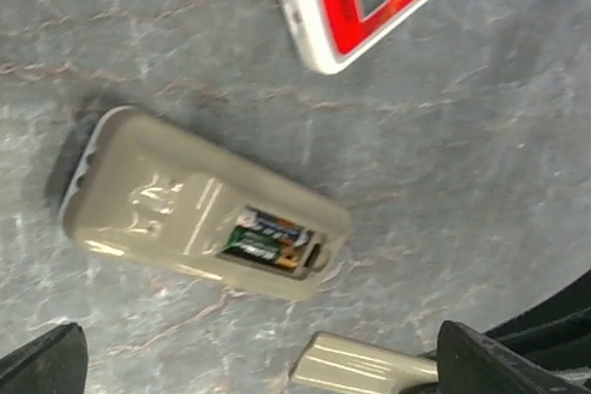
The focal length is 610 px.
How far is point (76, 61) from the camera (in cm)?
18.7
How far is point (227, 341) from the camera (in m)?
0.290
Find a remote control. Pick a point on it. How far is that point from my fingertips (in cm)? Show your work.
Where the fingertips would meet: at (259, 334), depth ≈ 14.9 cm
Remote control: at (203, 206), depth ≈ 21.3 cm
Ahead = object depth - fingertip depth = 21.3 - 14.9 = 6.4 cm
Right of the fingertips ≈ -2.0 cm
Down from the fingertips ≈ -3.6 cm
Total distance = √(ahead² + right² + down²) = √(6.4² + (-2.0)² + (-3.6)²) = 7.6 cm
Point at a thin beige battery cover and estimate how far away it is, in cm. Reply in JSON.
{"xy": [361, 366], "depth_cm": 21.4}
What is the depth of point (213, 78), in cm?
22.1
